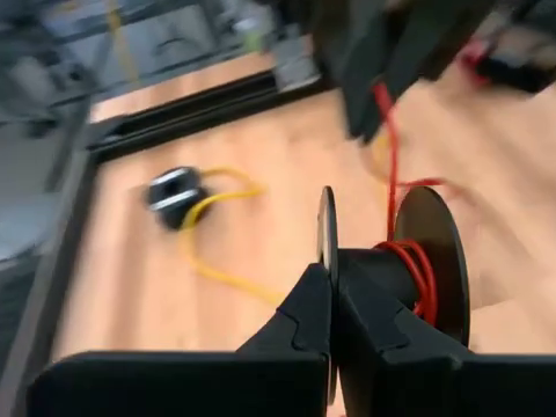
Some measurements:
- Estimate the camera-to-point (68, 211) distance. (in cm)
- Approximately 46.8 centimetres
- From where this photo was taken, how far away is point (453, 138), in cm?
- Approximately 40.4 centimetres
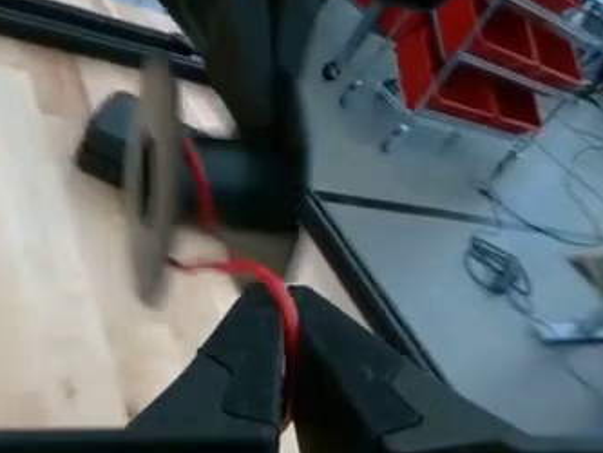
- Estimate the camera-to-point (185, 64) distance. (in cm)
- Approximately 65.2 centimetres
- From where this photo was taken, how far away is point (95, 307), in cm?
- Approximately 34.6 centimetres
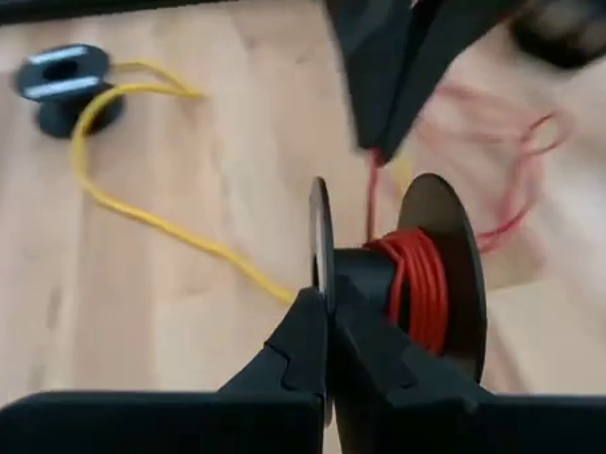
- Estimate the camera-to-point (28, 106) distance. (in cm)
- Approximately 31.8 centimetres
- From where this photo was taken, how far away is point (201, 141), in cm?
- Approximately 30.1 centimetres
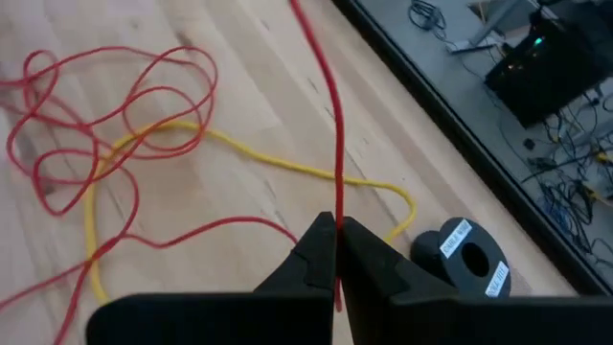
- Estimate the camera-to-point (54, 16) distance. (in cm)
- Approximately 24.5 centimetres
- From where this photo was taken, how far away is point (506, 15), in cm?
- Approximately 225.0 centimetres
